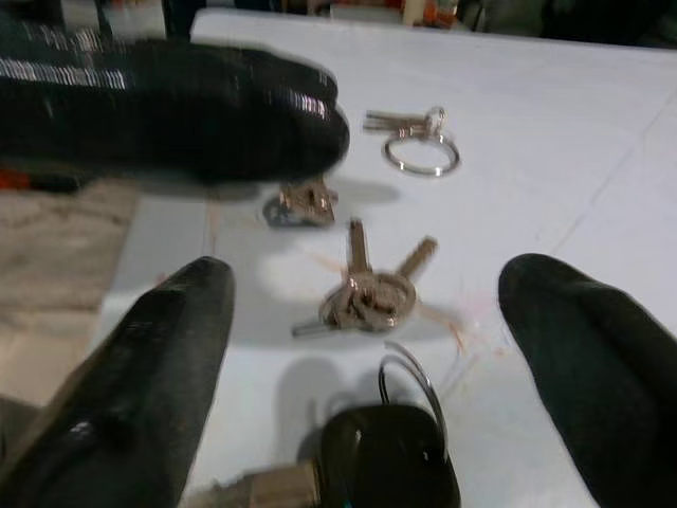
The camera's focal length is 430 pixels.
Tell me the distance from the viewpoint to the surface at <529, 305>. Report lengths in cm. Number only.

9.1

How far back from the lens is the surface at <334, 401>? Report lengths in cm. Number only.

12.9

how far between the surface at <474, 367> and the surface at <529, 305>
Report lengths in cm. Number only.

5.5

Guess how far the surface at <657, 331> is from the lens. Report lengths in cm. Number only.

6.6

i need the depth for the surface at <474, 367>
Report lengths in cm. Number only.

13.9

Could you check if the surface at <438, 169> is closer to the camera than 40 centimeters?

yes

